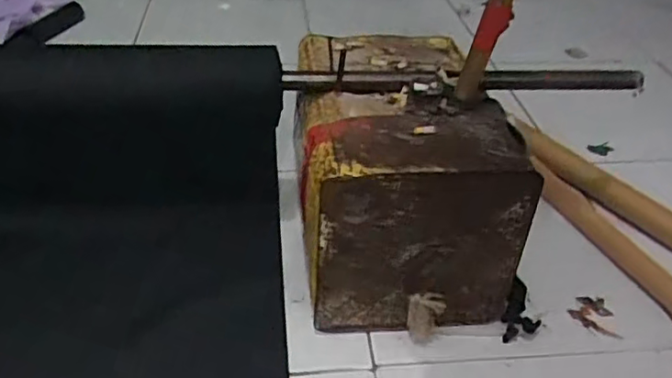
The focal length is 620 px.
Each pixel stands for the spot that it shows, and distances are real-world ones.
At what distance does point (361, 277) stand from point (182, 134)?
33.0 centimetres

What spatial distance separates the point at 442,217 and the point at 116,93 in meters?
0.452

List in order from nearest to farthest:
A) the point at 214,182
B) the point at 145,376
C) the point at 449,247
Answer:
the point at 449,247, the point at 145,376, the point at 214,182

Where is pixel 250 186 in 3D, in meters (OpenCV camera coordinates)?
(-0.122, -0.003, 0.879)

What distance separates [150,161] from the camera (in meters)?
0.873

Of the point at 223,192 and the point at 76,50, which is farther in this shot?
the point at 223,192

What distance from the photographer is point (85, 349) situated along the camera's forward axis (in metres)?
0.734

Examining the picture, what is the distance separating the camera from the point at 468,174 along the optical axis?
2.082 feet

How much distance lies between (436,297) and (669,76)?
1096mm

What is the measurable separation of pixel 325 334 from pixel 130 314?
0.781 feet

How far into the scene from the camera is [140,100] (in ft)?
2.667

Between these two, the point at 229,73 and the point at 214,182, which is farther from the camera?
the point at 214,182

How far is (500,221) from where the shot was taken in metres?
0.662

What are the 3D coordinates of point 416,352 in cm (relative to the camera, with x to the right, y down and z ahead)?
(9.5, 19.4, 73.5)

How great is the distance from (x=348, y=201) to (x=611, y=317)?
0.411m

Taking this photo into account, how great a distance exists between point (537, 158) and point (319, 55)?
16.93 inches

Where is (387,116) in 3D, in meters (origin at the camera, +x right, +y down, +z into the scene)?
(0.059, -0.082, 0.708)

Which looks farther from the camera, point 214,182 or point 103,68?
point 214,182

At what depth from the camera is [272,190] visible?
2.915 feet

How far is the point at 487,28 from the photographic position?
65.7cm

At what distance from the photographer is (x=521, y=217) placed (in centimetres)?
66.5

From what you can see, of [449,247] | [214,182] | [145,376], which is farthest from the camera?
[214,182]

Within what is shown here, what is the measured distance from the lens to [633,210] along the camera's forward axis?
0.992 m
